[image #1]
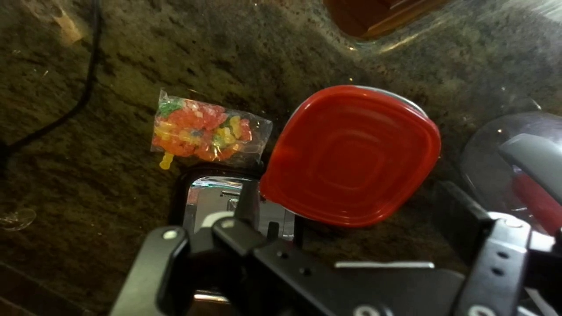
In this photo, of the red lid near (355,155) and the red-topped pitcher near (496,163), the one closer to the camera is the red lid.
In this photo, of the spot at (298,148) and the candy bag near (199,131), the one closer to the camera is the spot at (298,148).
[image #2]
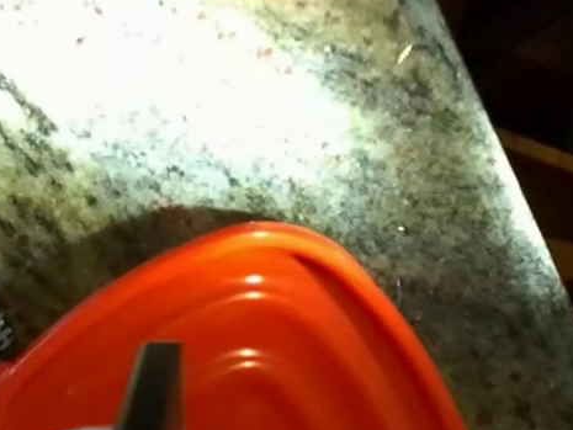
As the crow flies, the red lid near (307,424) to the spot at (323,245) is 63 mm.
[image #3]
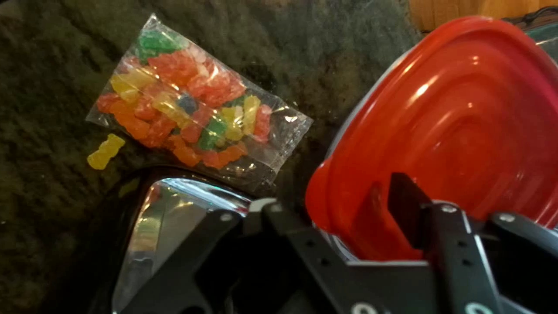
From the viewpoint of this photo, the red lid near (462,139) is 187 mm away.
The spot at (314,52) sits 250 mm from the camera.
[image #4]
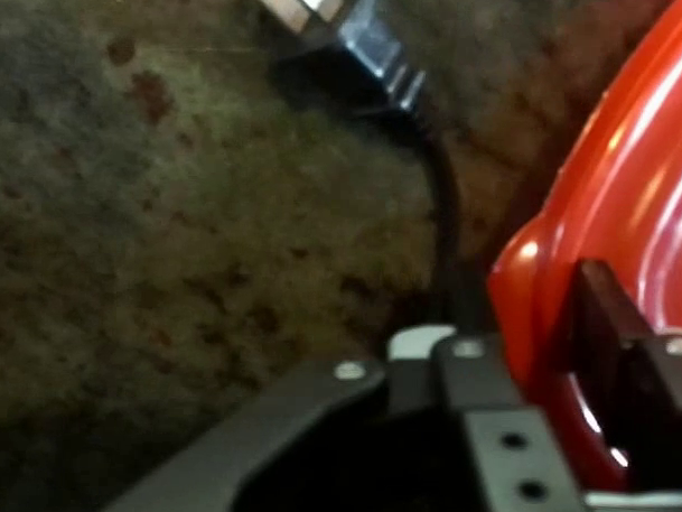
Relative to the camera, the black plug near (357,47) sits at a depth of 166 mm.
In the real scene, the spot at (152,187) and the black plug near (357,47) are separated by 54 mm, point to point.
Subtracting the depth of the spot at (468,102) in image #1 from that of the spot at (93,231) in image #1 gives 118 mm.
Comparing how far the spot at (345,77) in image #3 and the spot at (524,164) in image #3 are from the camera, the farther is the spot at (345,77) in image #3.
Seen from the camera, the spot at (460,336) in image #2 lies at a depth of 322 mm.
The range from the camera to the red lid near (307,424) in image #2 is 310 mm.
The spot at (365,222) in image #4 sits 191 mm from the camera.
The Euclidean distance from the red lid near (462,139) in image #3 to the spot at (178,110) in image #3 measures 182 mm.
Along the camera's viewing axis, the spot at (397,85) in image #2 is 322 mm out.
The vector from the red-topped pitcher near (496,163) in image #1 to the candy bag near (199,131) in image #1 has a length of 386 mm.
